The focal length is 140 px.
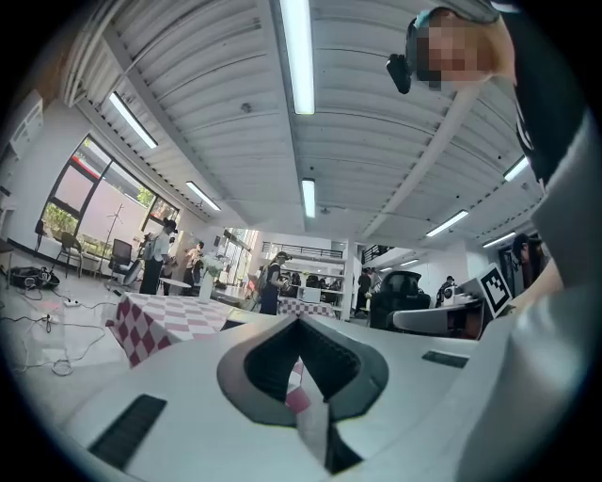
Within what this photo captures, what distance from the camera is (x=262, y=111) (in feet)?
4.66

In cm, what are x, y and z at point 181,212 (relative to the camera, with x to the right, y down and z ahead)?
(-367.2, -84.1, 352.9)

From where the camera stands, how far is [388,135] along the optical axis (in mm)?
1443

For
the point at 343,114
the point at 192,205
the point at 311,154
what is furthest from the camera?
the point at 192,205

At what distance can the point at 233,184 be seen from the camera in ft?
9.82

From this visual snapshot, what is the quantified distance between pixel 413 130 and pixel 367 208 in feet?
6.45

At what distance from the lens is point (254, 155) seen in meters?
2.17

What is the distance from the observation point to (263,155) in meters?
2.15

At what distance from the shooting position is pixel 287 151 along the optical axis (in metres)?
1.78

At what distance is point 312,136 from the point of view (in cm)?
173.4

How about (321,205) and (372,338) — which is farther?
(321,205)

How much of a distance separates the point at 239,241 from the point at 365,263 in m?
4.61

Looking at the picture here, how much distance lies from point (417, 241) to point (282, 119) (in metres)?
5.01

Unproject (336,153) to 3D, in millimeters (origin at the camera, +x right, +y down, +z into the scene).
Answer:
(531, -1314, 1943)

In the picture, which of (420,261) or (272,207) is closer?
(272,207)

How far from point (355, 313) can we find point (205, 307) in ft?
14.99

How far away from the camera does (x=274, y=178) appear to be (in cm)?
266.7
